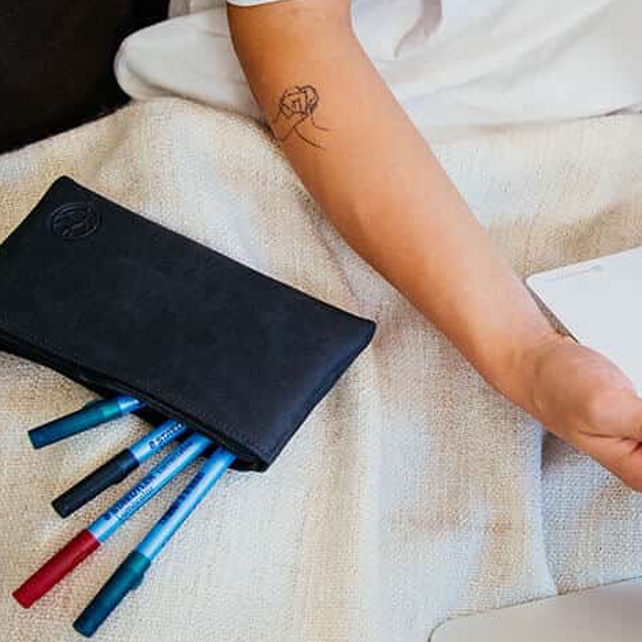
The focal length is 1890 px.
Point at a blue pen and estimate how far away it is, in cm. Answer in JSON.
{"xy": [108, 522], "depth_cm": 89.2}
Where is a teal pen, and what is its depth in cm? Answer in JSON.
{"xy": [152, 544], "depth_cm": 88.8}
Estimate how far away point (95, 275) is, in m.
0.94
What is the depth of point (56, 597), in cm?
88.4
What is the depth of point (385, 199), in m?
0.98
